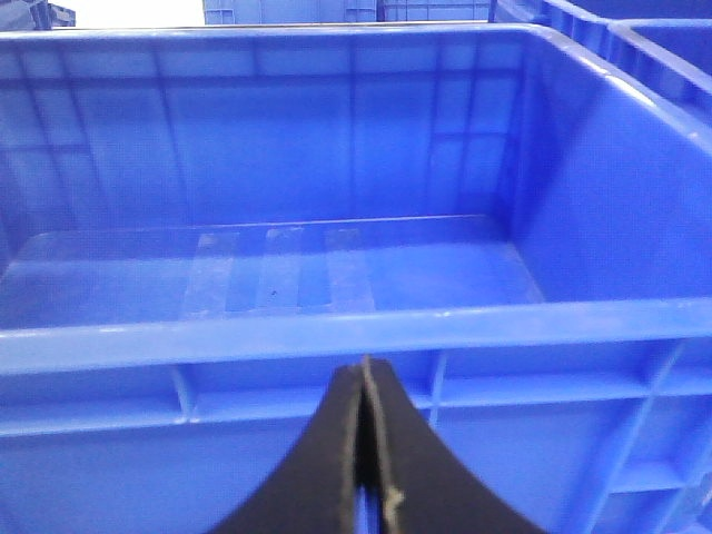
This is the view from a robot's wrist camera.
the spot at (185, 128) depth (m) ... 0.408
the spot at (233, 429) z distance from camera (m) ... 0.161
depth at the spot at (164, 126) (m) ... 0.406
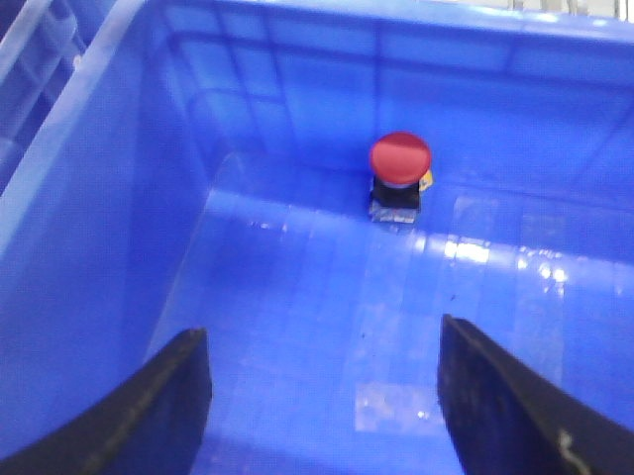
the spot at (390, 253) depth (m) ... 0.355
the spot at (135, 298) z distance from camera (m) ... 0.312
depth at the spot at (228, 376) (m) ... 0.330
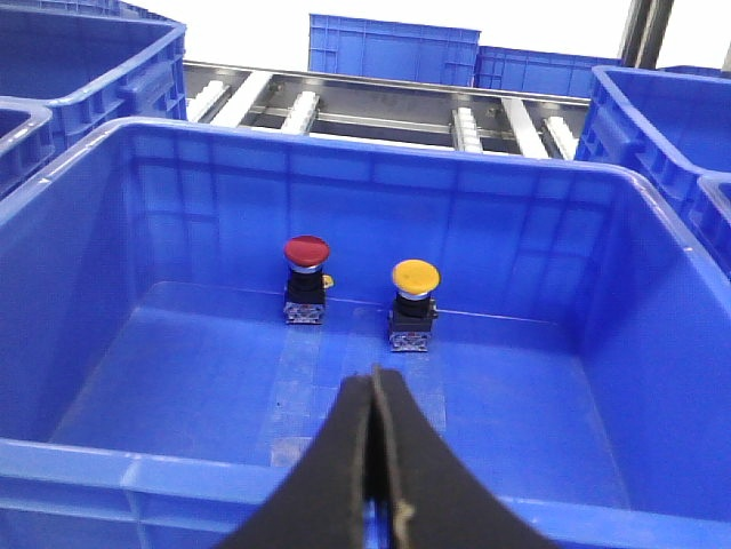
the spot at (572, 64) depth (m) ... 1.446
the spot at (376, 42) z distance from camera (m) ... 1.224
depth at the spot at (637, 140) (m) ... 0.539
